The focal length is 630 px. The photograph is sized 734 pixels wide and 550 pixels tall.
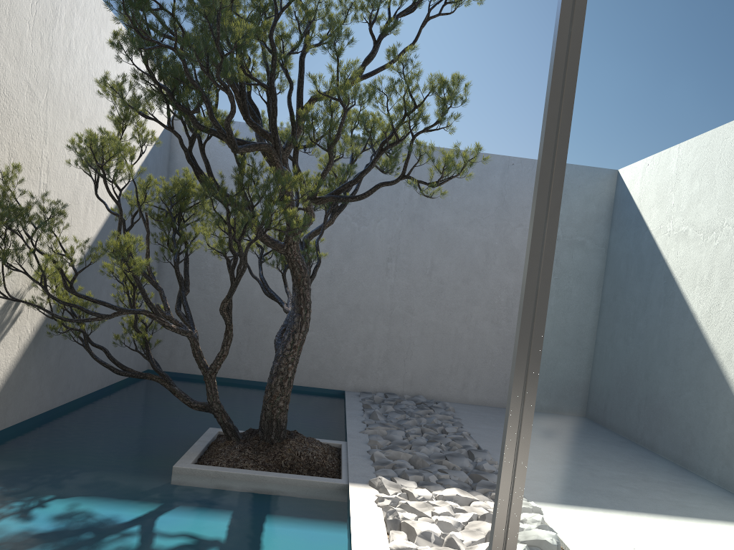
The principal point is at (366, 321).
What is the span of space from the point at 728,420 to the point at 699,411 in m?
0.06

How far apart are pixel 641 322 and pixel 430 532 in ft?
6.82

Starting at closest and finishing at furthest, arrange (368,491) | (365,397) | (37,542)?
(37,542)
(368,491)
(365,397)

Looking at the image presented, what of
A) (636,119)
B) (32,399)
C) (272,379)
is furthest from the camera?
(32,399)

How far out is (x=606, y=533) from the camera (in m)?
1.09

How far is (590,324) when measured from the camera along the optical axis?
1070 mm

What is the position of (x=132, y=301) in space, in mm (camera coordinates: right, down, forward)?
(-1502, -127, 4070)

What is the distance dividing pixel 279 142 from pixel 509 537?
9.29 feet

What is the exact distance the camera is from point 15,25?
3.54 meters

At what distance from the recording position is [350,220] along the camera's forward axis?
22.5 feet

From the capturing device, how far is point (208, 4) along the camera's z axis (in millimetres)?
2662

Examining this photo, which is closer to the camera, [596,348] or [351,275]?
[596,348]

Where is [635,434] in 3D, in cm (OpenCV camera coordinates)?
(46, 19, 108)

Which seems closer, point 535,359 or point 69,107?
point 535,359

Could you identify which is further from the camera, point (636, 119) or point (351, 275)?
point (351, 275)

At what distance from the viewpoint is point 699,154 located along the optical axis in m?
1.06

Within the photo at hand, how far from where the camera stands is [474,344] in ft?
22.9

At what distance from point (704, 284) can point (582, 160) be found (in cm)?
30

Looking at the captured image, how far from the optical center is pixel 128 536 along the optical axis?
8.84 ft

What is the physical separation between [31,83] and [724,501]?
4.14 meters

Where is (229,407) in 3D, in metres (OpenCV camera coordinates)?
(-1.21, 0.76, 5.61)

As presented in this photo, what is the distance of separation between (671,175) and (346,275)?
589 cm

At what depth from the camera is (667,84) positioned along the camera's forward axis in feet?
3.46
